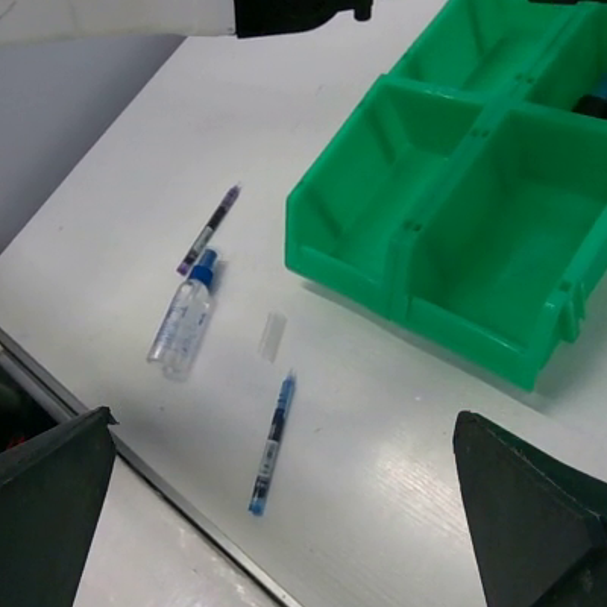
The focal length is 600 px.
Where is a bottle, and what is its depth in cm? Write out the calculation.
Pixel: (188, 314)
Opposite edges: (164, 374), (213, 250)
Span in the image = sqrt((213 - 164)^2 + (374 - 250)^2) = 133 px
Physical span: about 13.3 cm
Distance = focal length * physical span / span in the image = 600 * 13.3 / 133 = 60.0 cm
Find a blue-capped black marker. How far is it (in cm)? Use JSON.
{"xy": [592, 102], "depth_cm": 48.3}
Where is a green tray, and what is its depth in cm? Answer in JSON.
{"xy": [468, 208], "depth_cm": 44.8}
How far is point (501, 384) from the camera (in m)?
0.430
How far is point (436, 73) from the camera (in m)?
0.546
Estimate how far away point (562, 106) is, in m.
0.482
